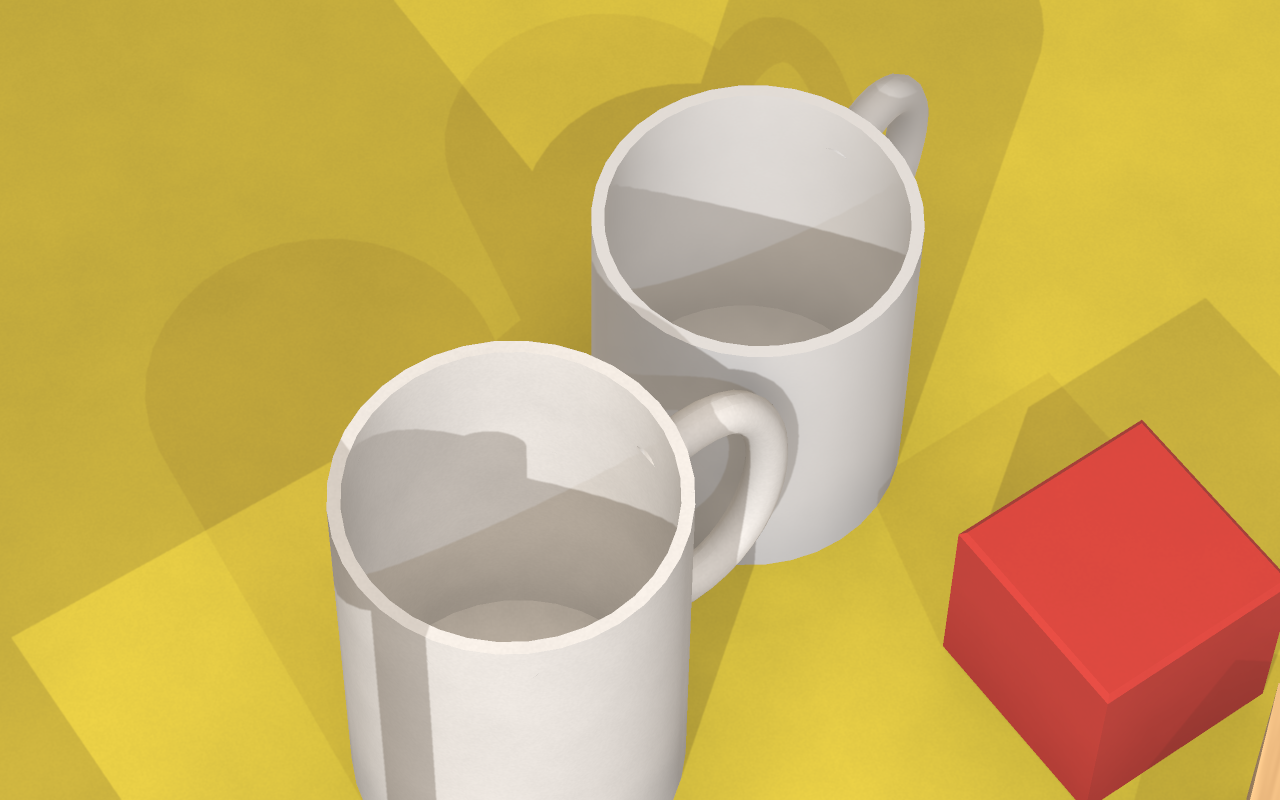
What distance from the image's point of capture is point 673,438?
91.3 centimetres

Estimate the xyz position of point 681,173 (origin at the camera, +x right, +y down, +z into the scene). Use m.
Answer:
(0.010, -0.054, 1.008)

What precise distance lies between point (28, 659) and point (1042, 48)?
0.314m

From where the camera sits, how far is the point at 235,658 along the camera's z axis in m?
1.011

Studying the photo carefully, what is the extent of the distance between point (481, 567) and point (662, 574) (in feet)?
0.374

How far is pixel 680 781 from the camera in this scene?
3.261 feet

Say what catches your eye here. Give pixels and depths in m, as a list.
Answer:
- block [1113, 613]: 0.957 m

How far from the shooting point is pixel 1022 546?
966 millimetres

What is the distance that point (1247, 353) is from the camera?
3.483 feet

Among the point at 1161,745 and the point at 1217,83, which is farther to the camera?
the point at 1217,83

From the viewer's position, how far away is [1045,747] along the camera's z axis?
990 millimetres

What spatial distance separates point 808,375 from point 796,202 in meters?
0.076

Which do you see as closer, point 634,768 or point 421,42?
point 634,768

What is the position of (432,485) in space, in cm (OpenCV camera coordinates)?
(-4.7, 2.0, 96.1)

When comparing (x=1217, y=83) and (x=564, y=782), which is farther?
(x=1217, y=83)

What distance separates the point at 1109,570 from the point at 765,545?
9.5 cm

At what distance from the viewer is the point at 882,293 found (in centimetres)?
102.2

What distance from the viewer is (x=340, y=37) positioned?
3.653 feet
